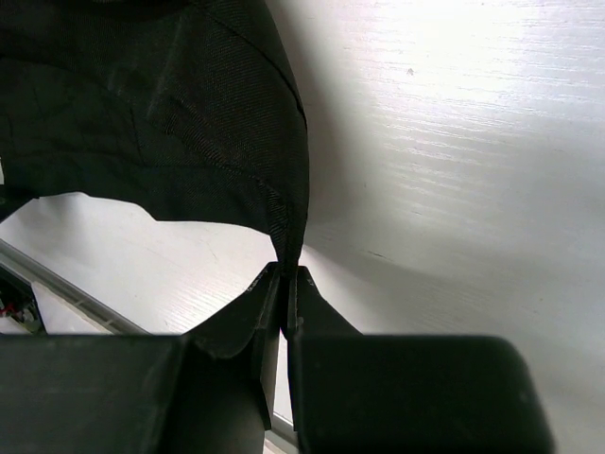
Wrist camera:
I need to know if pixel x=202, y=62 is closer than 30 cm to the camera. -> yes
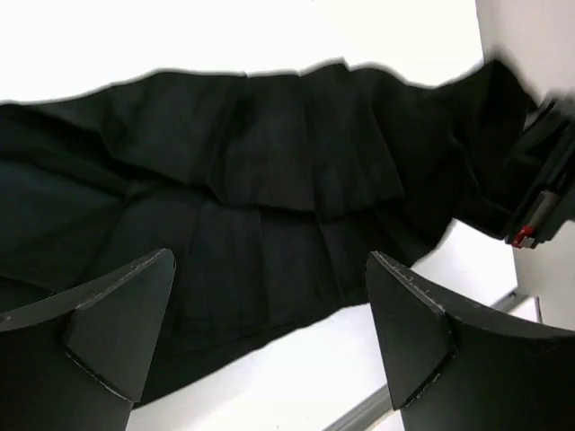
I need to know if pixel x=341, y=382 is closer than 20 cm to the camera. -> no
